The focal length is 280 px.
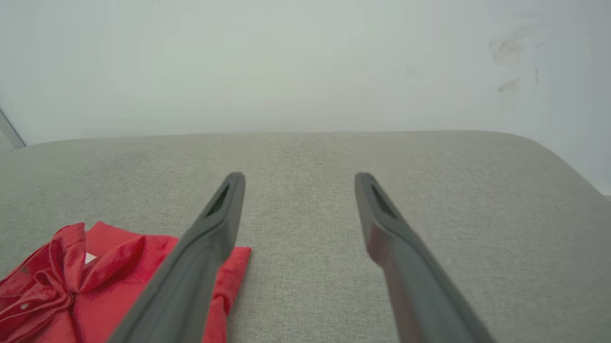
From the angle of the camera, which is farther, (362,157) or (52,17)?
(52,17)

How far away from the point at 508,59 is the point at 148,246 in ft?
2.346

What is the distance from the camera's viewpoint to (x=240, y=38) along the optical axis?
59.8 centimetres

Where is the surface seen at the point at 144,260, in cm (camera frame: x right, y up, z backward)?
(-14.8, -8.2, -24.6)

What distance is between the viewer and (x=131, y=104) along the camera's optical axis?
728 mm

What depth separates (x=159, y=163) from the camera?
0.449 metres

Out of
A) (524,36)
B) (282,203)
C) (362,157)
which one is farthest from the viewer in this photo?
(524,36)

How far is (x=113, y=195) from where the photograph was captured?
1.239ft

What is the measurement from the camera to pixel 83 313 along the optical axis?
0.700 ft

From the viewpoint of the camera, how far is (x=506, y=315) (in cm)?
22.9

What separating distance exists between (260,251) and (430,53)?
0.538m

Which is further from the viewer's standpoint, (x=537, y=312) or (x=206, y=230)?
(x=537, y=312)

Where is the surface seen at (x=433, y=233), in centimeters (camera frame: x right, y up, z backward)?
(13.4, -6.5, -29.6)

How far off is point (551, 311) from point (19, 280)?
1.487ft

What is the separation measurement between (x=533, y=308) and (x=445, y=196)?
0.464ft

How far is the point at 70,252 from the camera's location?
0.221 meters

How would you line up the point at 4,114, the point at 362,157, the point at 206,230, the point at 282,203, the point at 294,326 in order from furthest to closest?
the point at 4,114
the point at 362,157
the point at 282,203
the point at 294,326
the point at 206,230

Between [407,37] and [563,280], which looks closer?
[563,280]

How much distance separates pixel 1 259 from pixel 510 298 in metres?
0.535

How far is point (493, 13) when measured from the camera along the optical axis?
0.524 meters

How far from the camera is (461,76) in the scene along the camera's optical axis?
0.595 m

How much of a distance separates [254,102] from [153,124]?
31.1cm

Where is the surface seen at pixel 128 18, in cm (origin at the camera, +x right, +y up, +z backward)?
(-40.9, 35.4, -60.1)
